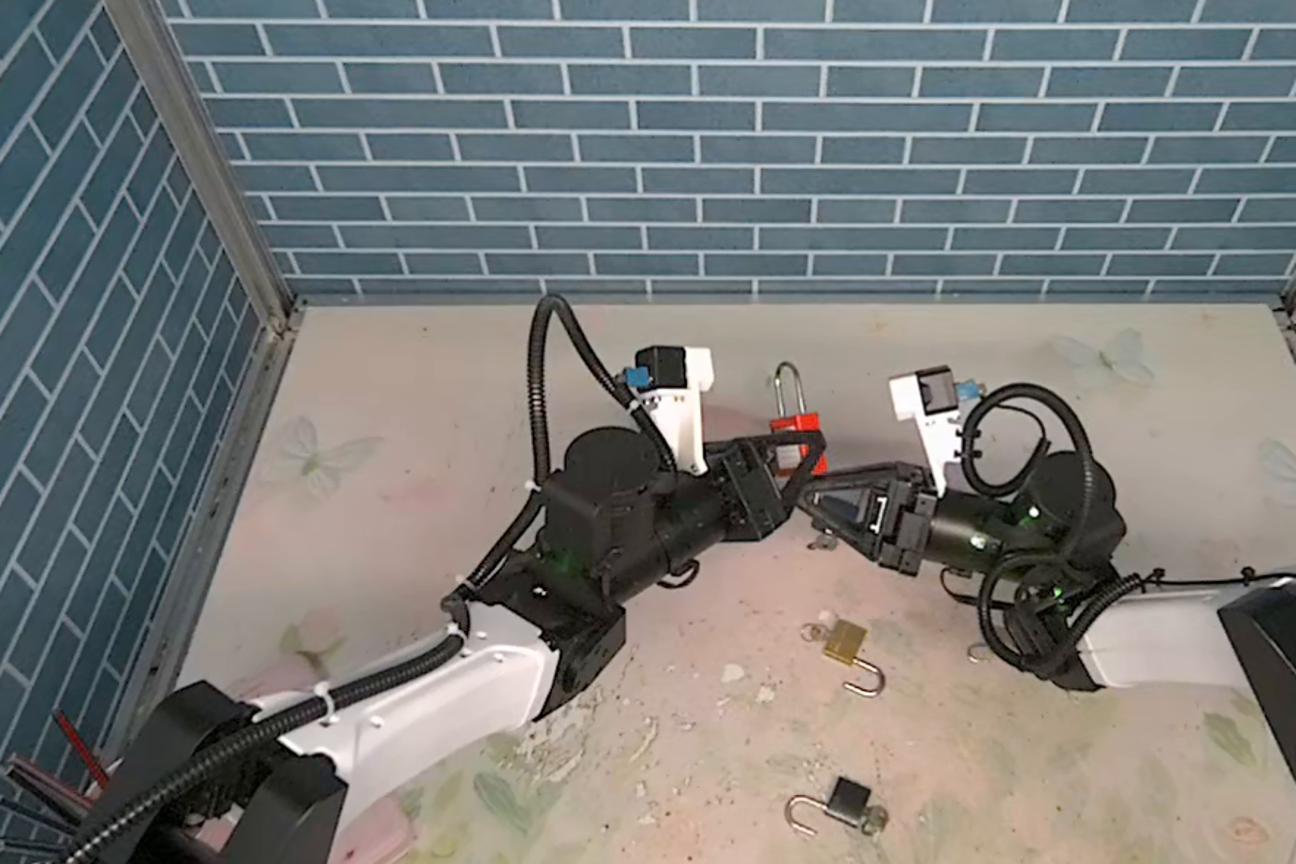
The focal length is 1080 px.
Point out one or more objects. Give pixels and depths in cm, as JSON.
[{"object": "red padlock", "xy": [802, 424], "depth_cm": 79.4}, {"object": "large brass padlock", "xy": [844, 637], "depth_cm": 96.1}, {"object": "black padlock", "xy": [853, 803], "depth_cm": 86.8}, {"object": "pink pencil case", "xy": [383, 832], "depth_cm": 82.9}]
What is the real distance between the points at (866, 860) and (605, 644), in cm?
33.6
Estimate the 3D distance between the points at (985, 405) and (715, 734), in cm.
37.0
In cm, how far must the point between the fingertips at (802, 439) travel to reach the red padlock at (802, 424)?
2.5
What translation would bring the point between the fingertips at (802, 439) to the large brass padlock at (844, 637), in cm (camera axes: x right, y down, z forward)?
4.5, 18.1, 14.5
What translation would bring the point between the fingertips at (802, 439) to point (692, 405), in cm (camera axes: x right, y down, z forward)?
-7.9, -2.6, -7.0
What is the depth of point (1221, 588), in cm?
60.0
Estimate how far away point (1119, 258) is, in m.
1.238
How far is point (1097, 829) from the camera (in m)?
0.864
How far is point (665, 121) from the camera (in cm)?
108.0
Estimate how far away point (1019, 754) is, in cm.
90.4
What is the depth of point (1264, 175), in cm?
114.4
